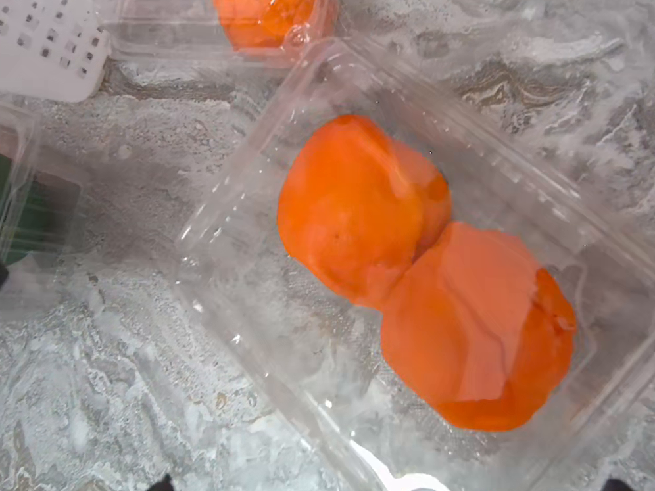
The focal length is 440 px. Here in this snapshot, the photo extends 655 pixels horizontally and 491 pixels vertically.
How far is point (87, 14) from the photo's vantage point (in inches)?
11.96

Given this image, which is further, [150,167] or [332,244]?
[150,167]

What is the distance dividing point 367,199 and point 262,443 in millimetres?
150

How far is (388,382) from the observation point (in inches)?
8.70

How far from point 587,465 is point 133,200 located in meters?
0.298

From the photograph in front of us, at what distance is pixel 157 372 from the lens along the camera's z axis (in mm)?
284

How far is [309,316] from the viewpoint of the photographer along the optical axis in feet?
0.804

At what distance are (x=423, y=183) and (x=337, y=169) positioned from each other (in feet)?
0.112

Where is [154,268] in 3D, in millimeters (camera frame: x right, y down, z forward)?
(-107, 14, 297)

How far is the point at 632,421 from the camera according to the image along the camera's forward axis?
0.565 feet

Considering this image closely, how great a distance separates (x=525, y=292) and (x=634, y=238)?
76mm

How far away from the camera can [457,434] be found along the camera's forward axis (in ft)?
0.665

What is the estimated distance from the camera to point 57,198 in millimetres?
341

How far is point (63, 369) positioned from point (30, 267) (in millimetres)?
78

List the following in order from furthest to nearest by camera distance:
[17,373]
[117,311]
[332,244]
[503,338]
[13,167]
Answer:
[17,373] > [117,311] > [13,167] > [332,244] > [503,338]

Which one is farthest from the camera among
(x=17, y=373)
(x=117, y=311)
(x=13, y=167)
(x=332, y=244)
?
(x=17, y=373)

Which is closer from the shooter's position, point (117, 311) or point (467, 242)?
point (467, 242)

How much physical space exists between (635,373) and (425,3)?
0.662ft

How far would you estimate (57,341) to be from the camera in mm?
325

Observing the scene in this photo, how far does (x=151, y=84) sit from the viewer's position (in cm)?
32.0

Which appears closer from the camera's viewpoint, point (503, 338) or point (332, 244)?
point (503, 338)

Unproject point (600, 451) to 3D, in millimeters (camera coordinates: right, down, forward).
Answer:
(118, 83, 176)

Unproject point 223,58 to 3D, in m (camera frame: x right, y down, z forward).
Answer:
(-0.064, -0.111, 0.295)
